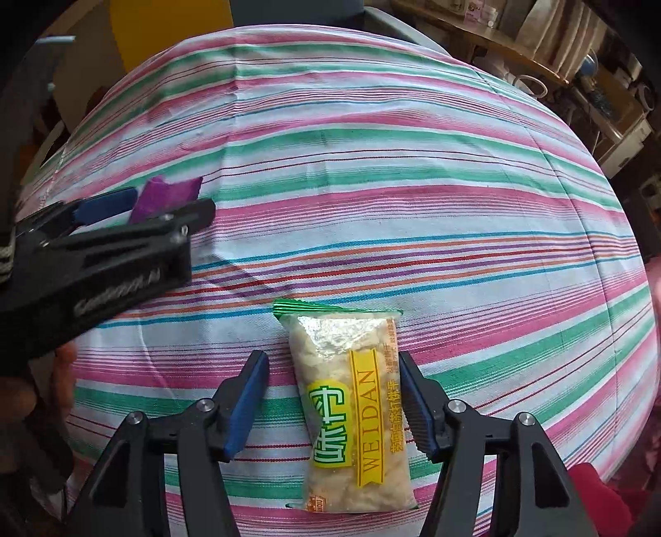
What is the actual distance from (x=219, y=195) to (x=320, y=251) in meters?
0.08

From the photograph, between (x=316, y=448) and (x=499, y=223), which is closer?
(x=316, y=448)

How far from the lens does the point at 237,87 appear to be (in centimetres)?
19.6

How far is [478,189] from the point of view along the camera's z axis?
158 mm

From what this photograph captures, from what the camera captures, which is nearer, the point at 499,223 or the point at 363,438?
the point at 363,438

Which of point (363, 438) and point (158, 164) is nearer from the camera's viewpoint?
point (363, 438)

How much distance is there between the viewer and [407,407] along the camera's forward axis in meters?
0.10

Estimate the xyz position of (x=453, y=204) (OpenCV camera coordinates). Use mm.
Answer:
(86, -59, 154)

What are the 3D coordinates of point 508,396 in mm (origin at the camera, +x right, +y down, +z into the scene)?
(111, 65, 120)

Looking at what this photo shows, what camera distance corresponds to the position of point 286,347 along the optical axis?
13.3cm

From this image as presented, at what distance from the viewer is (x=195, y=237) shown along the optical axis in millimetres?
151

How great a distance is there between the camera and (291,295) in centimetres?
14.0

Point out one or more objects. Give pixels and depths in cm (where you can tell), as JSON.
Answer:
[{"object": "clear-and-yellow WEIDAN snack packet", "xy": [351, 413]}, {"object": "purple packet", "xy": [165, 195], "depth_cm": 16.0}]

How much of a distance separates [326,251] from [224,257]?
2.45 inches

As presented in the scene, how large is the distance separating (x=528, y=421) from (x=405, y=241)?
0.12 meters

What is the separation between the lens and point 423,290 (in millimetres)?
139

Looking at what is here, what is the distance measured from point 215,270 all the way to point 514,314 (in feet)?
0.63

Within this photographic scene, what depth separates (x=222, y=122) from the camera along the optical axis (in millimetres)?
178
